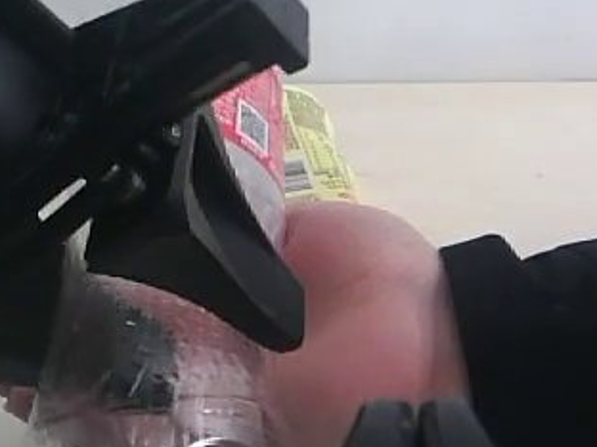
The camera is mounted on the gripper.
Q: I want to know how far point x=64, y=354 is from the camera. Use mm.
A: Approximately 222 millimetres
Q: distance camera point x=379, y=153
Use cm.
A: Approximately 59.3 centimetres
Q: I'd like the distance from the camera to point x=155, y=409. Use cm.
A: Approximately 21.4 centimetres
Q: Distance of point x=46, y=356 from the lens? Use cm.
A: Approximately 23.2 centimetres
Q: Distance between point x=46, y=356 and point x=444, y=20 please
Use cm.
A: Approximately 47.8 centimetres
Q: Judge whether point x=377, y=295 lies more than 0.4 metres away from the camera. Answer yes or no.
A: No
